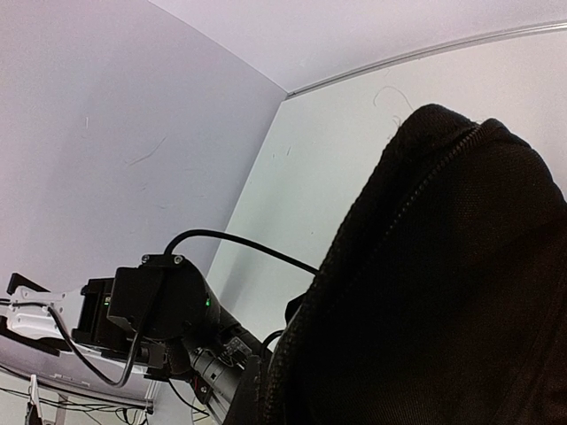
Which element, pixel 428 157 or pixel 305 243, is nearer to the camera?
pixel 428 157

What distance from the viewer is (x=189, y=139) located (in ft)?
2.522

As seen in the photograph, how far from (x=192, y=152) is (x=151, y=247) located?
0.269 metres

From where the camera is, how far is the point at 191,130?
0.769 metres

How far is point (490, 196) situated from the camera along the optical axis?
0.270ft

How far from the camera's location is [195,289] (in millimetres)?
173

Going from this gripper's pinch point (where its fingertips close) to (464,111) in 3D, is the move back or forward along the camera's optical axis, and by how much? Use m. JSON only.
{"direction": "forward", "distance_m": 0.283}

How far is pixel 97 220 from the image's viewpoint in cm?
65.6

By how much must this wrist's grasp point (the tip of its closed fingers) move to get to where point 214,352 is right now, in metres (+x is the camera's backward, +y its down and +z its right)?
(-0.105, 0.048, -0.047)

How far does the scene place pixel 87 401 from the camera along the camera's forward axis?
63.9cm

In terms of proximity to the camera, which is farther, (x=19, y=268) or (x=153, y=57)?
(x=153, y=57)

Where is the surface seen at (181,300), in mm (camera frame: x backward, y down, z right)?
(-170, 52, -57)

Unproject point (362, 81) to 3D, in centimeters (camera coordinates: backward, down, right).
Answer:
(-60.2, -28.4, 18.5)

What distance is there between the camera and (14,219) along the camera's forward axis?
1.766 ft

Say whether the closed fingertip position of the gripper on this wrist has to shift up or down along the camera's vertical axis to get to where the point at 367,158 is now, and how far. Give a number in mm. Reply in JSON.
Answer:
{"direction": "up", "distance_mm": 145}

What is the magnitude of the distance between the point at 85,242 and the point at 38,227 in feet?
0.418

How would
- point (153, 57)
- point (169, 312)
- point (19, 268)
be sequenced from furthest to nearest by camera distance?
point (153, 57)
point (19, 268)
point (169, 312)

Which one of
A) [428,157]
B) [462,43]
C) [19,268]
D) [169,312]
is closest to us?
[428,157]

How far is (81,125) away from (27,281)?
0.447 m

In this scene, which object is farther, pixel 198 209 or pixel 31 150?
pixel 198 209

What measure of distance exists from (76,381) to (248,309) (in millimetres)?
569

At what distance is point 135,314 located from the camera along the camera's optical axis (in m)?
0.162

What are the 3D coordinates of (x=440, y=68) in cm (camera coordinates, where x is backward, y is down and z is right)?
(-43.8, -25.1, 28.4)

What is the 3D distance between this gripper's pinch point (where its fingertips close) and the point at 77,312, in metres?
0.249

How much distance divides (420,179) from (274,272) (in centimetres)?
52.6

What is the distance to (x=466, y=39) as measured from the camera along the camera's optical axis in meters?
0.421

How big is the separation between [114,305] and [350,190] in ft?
1.380
